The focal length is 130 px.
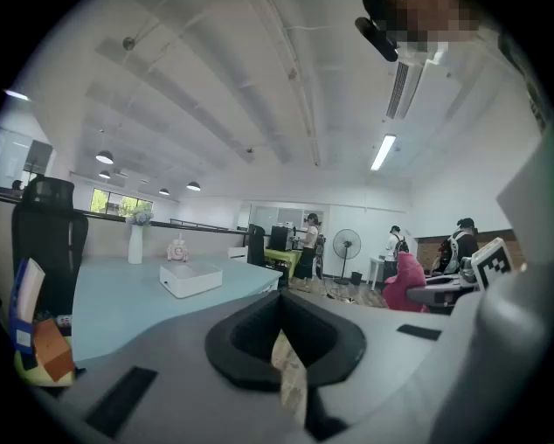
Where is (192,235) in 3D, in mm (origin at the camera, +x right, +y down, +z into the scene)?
(-781, 125, 1096)

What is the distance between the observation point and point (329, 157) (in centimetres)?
350.2

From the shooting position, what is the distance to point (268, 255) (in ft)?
7.069

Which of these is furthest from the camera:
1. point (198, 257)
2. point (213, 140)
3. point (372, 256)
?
point (213, 140)

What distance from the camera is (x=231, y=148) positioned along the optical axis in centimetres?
362.9

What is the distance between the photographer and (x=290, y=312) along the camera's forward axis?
0.290ft

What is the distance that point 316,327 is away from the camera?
0.205 ft

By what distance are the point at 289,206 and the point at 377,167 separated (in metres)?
3.181

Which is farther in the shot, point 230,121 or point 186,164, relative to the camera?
point 186,164

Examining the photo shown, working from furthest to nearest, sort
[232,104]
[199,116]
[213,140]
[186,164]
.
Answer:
[186,164] → [213,140] → [199,116] → [232,104]

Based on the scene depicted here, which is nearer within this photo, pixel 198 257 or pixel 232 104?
pixel 198 257

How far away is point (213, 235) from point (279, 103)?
2716mm

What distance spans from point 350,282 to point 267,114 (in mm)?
4584

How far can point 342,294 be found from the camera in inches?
92.56

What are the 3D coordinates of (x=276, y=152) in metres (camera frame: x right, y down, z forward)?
(-0.014, -2.051, 3.609)

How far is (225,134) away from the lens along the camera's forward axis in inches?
127.62

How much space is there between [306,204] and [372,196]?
1.958 m

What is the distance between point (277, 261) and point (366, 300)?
6.550ft

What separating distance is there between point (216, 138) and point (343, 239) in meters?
4.605

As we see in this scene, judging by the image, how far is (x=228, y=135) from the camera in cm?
330.8

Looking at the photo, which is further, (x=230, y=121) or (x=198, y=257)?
(x=230, y=121)

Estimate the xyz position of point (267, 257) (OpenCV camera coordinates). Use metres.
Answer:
(-0.154, 0.597, 2.163)

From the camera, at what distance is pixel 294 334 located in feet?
0.263
